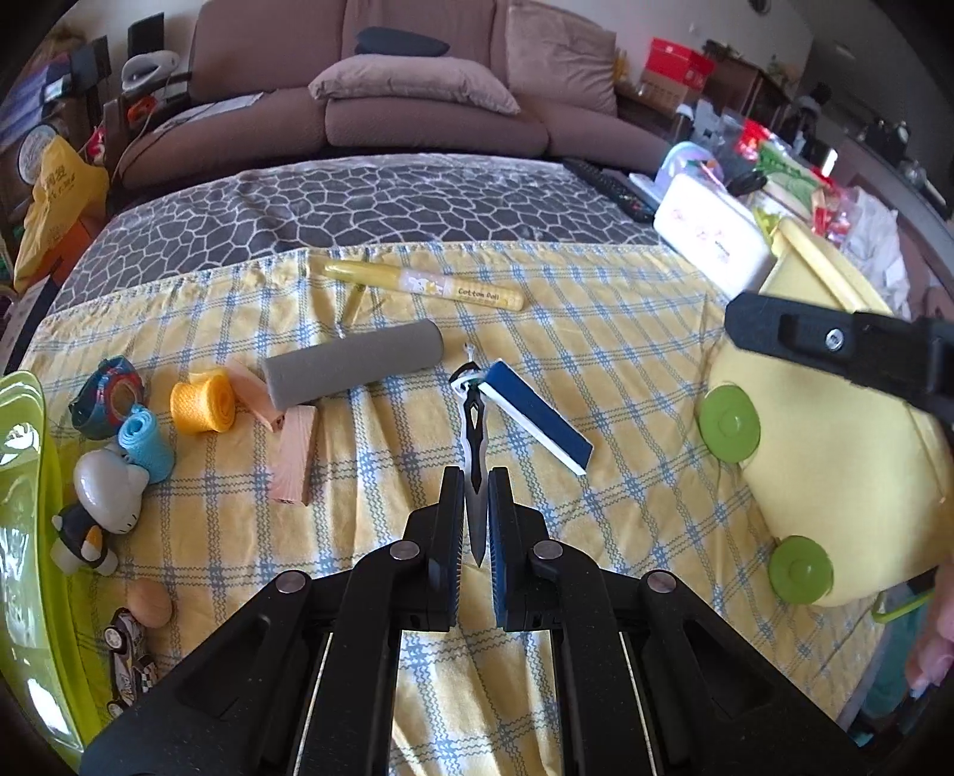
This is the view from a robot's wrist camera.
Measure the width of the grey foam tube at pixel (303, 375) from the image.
0.026 meters
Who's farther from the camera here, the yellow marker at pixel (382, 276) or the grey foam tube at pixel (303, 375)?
the yellow marker
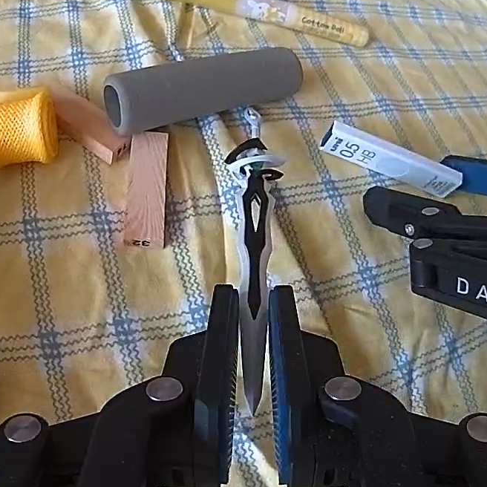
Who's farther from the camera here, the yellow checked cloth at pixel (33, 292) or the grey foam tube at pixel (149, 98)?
the grey foam tube
